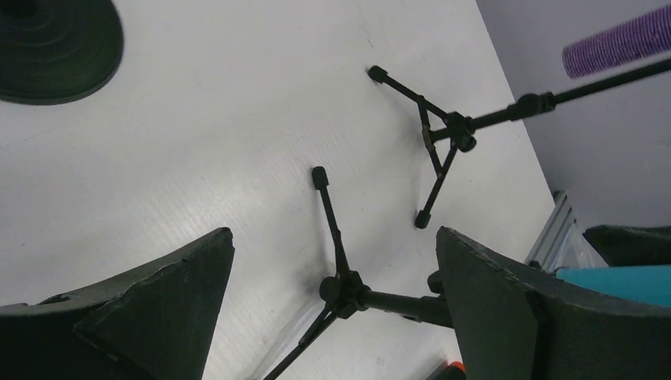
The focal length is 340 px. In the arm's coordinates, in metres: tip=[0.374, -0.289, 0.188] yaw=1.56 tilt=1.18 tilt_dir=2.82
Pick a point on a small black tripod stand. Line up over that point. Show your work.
Small black tripod stand: pixel (534, 104)
Spot straight below the gripper: (217, 248)
Gap right in the picture ≈ 0.223 m
Gap up in the picture ≈ 0.128 m
Picture right, in the arm's axes = (cos(yaw), sin(yaw)) = (cos(1.56), sin(1.56)) = (0.011, 1.000)
Picture up, in the arm's axes = (-sin(yaw), cos(yaw)) = (-1.000, 0.011)
Move = gap right * picture right + gap up * picture up = 0.223 * (0.011, 1.000) + 0.128 * (-1.000, 0.011) = (-0.126, 0.224) m
New position = tip + move = (0.374, -0.289) + (-0.126, 0.224) = (0.248, -0.065) m
Distance to move = sqrt((-0.126)^2 + 0.224^2) = 0.257 m
Lined up before the move (within 0.02 m)? 0.257 >= 0.02, so no
